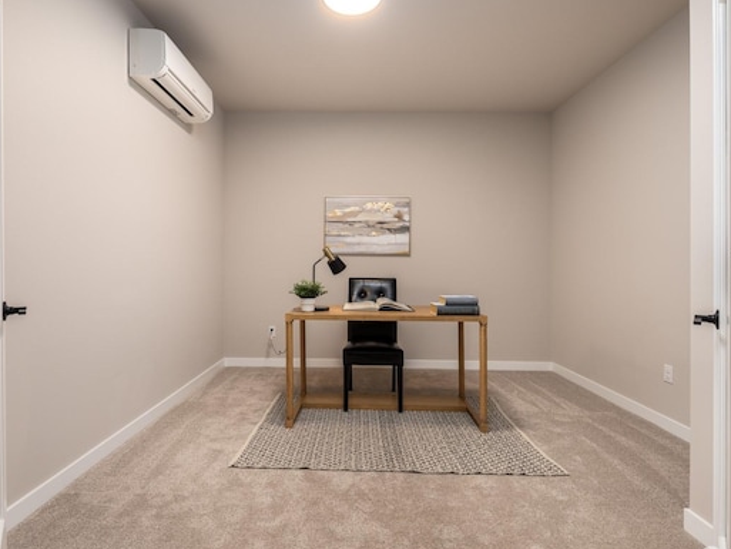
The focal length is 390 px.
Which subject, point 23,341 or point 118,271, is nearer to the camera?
point 23,341

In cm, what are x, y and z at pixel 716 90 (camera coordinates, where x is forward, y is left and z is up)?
(138, -120, 63)

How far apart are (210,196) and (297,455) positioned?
2651mm

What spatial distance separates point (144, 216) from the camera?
2.54 metres

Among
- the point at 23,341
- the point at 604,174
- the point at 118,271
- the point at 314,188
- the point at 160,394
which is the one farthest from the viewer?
the point at 314,188

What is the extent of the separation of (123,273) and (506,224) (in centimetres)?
361

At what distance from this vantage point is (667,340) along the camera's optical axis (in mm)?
2669

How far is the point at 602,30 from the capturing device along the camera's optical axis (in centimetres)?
281

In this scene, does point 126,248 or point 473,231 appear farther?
point 473,231

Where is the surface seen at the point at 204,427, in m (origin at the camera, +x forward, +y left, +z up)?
(2.53, 1.08, -1.02)

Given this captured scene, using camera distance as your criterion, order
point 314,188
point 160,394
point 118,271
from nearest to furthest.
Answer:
point 118,271 → point 160,394 → point 314,188

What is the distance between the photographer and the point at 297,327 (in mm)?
4027

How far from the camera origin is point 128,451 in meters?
2.16

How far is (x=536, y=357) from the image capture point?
4235mm

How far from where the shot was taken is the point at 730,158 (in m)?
0.76

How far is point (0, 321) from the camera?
46.0 inches

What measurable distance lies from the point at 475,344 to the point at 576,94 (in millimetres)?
2626

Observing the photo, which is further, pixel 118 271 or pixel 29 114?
pixel 118 271

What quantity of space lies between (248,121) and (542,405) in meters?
3.95

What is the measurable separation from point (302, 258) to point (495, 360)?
236cm

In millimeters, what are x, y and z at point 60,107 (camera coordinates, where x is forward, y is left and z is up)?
(1781, 1452, 792)

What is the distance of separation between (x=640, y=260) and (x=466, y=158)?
77.7 inches

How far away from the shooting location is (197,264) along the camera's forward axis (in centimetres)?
345
